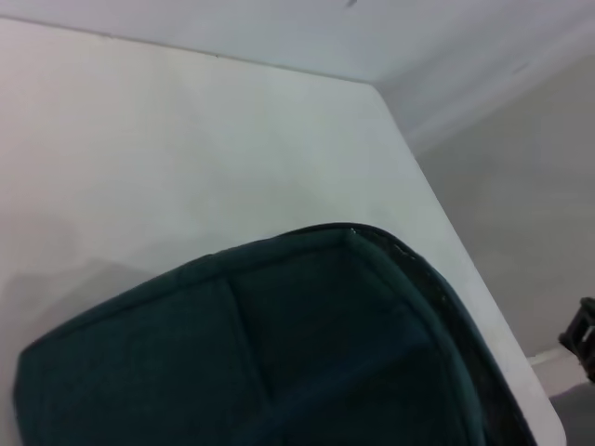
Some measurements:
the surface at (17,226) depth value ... 31.8 cm
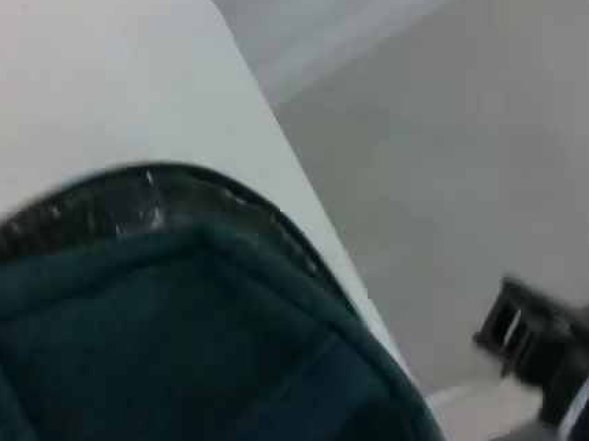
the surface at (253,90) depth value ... 80.3 cm
